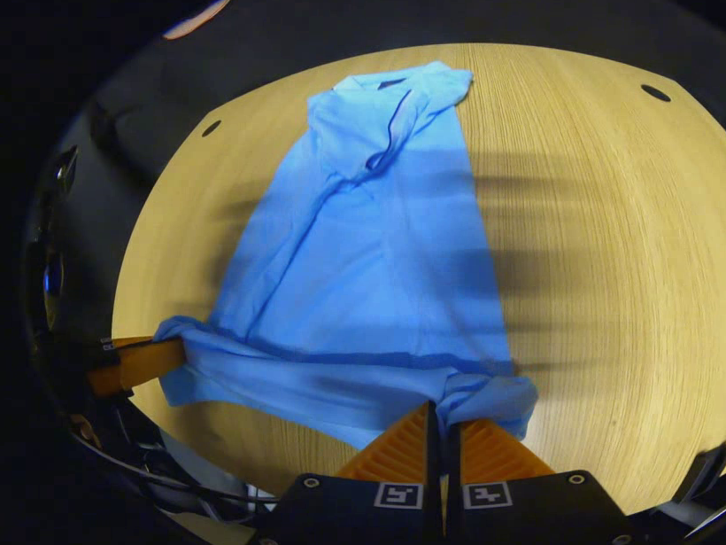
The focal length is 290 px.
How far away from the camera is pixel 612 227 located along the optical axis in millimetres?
150

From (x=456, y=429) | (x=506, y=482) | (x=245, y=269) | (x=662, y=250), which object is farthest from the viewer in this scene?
(x=245, y=269)

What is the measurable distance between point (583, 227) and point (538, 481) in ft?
0.634

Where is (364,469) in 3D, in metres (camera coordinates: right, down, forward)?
(-0.005, 0.080, 0.081)

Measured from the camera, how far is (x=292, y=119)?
0.357 m

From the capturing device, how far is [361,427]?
0.156m

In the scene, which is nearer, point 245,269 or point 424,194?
point 424,194

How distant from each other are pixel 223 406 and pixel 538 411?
0.858 feet

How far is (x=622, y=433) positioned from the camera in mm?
98

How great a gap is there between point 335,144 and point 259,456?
32.8 centimetres

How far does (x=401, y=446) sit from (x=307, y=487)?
1.85 inches

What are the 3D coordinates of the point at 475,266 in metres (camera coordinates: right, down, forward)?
(0.074, -0.005, 0.177)

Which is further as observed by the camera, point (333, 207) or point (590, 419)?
point (333, 207)

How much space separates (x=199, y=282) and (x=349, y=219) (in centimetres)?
19.9

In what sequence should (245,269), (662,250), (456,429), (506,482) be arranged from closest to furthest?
(506,482)
(456,429)
(662,250)
(245,269)

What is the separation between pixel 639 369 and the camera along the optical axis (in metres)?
0.109

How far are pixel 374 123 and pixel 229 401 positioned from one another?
32.7 centimetres

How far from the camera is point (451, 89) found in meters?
0.245

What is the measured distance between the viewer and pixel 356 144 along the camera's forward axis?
236mm

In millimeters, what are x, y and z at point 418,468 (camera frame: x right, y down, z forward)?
(14, 80, 78)

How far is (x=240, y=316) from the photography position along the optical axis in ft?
0.734

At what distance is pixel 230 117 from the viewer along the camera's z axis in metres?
0.488

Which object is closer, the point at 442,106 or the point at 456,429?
the point at 456,429
